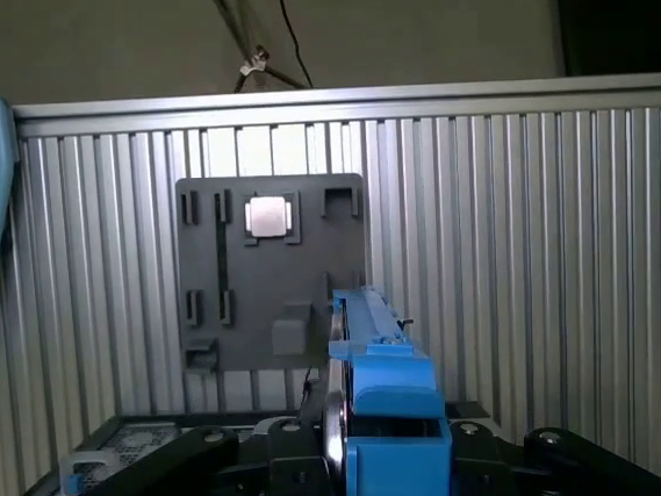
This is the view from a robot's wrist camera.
Prompt: Now determine: the point at column 152, row 112 or the point at column 639, row 33, which is farther from the camera?
Response: the point at column 639, row 33

Prompt: The point at column 430, row 166 — depth?
Response: approx. 51.1 cm

Prompt: what is distance between the point at column 430, row 166 and the point at column 639, row 33
Response: approx. 108.7 cm

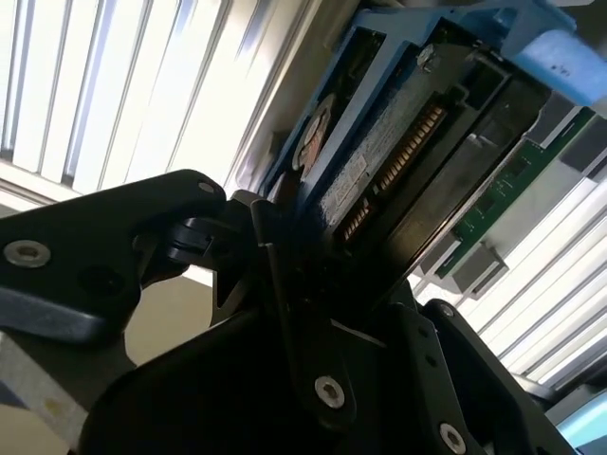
Prompt: Now determine: the point at column 220, row 19 or the point at column 573, row 299, which is farther from the camera?
Response: the point at column 573, row 299

Prompt: The point at column 217, row 63 — depth?
Response: approx. 22.5 cm

Prompt: what is distance between the point at column 217, row 63 and the point at column 115, row 232
Response: approx. 18.0 cm

